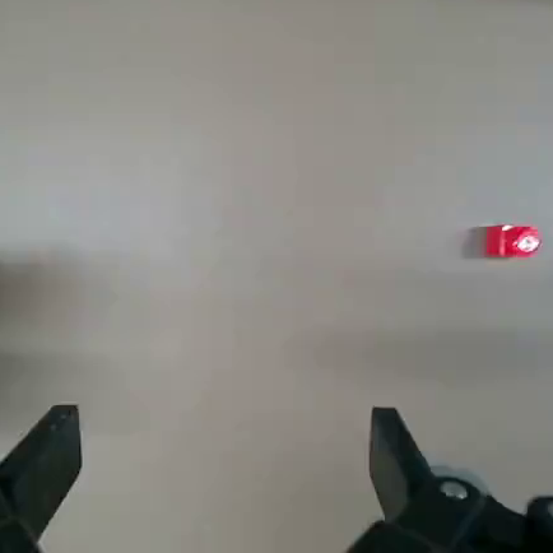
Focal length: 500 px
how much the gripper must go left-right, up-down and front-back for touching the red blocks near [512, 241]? 0.261 metres right, 0.020 metres up, 0.347 metres forward.
